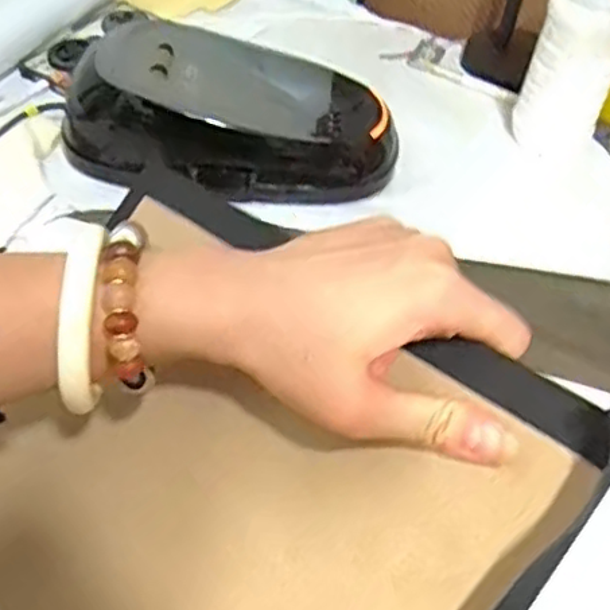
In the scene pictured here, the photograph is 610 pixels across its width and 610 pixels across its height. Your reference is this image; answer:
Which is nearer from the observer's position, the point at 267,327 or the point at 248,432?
the point at 267,327

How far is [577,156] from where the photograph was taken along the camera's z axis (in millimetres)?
762

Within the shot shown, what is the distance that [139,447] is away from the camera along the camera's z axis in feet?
1.22

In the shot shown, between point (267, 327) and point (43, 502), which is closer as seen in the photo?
point (267, 327)

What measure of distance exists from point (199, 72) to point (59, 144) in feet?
0.48

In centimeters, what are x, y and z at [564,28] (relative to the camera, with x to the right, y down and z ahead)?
(23.2, -24.7, 69.7)

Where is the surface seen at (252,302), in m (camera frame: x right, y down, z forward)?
(-0.020, -0.001, 0.291)

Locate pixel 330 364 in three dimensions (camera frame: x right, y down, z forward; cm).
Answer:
(0.9, 2.2, 28.4)

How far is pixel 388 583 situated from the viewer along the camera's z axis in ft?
0.94

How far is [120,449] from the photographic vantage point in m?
0.38

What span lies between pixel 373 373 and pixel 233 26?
703mm

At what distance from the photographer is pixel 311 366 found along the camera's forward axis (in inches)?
11.22

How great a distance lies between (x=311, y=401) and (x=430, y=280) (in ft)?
0.21

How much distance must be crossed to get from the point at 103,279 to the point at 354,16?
2.317 feet

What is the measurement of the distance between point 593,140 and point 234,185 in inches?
13.98

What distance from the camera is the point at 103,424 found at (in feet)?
1.26

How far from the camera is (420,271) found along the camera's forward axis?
0.952 ft

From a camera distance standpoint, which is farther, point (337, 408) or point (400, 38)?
point (400, 38)

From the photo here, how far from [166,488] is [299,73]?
497 millimetres

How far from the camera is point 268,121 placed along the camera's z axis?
0.71 m

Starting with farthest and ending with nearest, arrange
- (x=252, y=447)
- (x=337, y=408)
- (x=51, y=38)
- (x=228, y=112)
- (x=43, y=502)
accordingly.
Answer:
(x=51, y=38) > (x=228, y=112) > (x=43, y=502) > (x=252, y=447) > (x=337, y=408)

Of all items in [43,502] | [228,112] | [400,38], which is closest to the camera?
[43,502]

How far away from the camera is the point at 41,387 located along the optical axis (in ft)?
1.02
